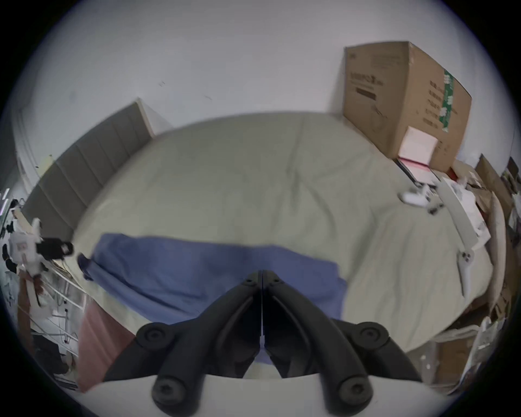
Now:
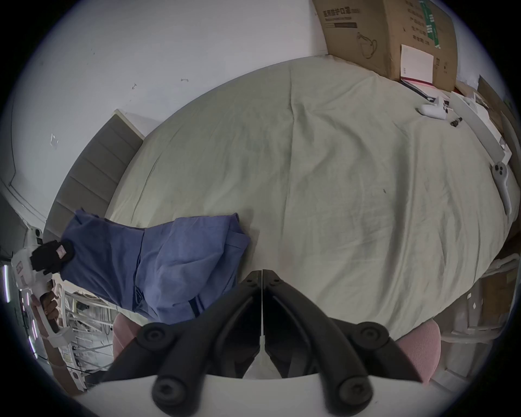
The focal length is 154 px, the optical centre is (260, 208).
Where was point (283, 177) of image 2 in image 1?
[263, 239]
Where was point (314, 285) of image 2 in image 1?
hidden
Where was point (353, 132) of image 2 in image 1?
[331, 213]
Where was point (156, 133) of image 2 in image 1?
[166, 138]
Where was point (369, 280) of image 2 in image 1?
hidden
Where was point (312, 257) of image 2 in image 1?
hidden
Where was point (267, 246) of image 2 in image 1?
hidden
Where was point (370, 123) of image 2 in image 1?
[350, 206]
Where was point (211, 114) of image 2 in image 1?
[220, 147]
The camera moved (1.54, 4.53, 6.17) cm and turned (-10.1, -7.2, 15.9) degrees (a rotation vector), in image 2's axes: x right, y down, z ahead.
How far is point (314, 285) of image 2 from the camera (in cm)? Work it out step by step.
In image 1: hidden, so can't triangulate
Depth ≈ 14.8 cm
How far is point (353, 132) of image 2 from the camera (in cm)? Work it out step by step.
In image 1: (331, 213)
Lens distortion: too large to triangulate
Depth ≈ 21.7 cm
